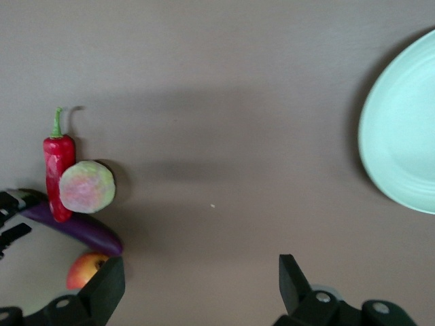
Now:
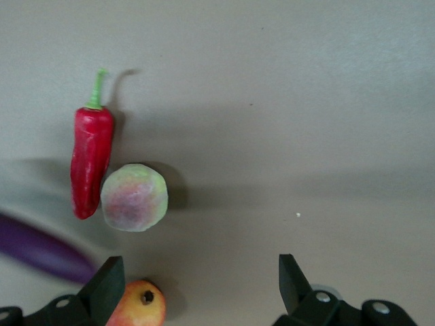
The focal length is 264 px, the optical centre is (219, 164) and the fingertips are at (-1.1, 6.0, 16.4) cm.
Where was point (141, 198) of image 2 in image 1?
[88, 188]
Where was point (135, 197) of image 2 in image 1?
[84, 187]
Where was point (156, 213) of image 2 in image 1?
[102, 200]
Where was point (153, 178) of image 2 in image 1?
[100, 173]
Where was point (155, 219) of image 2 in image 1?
[101, 204]
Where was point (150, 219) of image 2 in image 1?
[97, 204]
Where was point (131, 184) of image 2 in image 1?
[81, 177]
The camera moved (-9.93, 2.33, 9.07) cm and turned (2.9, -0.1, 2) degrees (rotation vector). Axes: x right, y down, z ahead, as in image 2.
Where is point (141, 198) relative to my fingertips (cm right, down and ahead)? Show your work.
In image 1: (88, 188)
Lens distortion: small
With the camera's turn undone = (88, 188) rotated by (-2.9, 0.1, -2) degrees = (89, 206)
Shift in x = 89 − 141 = -52 px
Pixels from centre = 89 − 219 = -130 px
Depth = (focal length × move right − pixels from centre × move ahead) ÷ shift = (264 × (-9.93) − (-130) × 9.07) ÷ (-52) = (-2621.52 − (-1179.1)) ÷ (-52) = -1442.42 ÷ (-52) = 27.7 cm
Right of the camera = (x − centre x) × depth ÷ focal length = (141 − 219) × 27.7 ÷ 264 = -8.2 cm
Down from the camera = (y − centre y) × depth ÷ focal length = (198 − 164) × 27.7 ÷ 264 = 3.6 cm
From the fingertips = (right, down, depth) − fingertips = (-8.2, 3.6, 27.7) − (-1.1, 6.0, 16.4) = (-7.1, -2.4, 11.3) cm
Would the fingertips close on that exact spot? no
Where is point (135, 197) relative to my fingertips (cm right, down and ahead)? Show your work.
In image 1: (84, 187)
Lens distortion: small
With the camera's turn undone = (84, 187) rotated by (-2.9, 0.1, -2) degrees = (85, 205)
Shift in x = 85 − 135 = -50 px
Pixels from centre = 85 − 219 = -134 px
Depth = (focal length × move right − pixels from centre × move ahead) ÷ shift = (264 × (-9.93) − (-134) × 9.07) ÷ (-50) = (-2621.52 − (-1215.38)) ÷ (-50) = -1406.14 ÷ (-50) = 28.1 cm
Right of the camera = (x − centre x) × depth ÷ focal length = (135 − 219) × 28.1 ÷ 264 = -8.9 cm
Down from the camera = (y − centre y) × depth ÷ focal length = (197 − 164) × 28.1 ÷ 264 = 3.5 cm
From the fingertips = (right, down, depth) − fingertips = (-8.9, 3.5, 28.1) − (-1.1, 6.0, 16.4) = (-7.8, -2.5, 11.7) cm
Would the fingertips close on that exact spot? no
